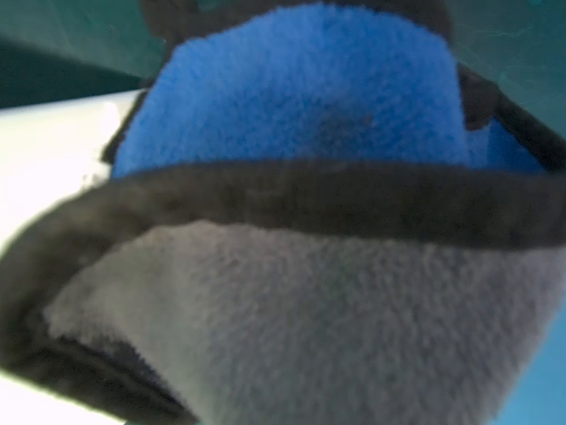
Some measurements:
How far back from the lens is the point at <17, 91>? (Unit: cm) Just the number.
12.3
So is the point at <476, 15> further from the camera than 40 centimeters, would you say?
no
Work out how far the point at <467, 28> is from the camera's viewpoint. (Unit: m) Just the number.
0.183
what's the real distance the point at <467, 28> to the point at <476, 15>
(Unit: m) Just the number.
0.010
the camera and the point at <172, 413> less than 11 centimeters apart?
yes
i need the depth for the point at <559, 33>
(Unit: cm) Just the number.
21.4
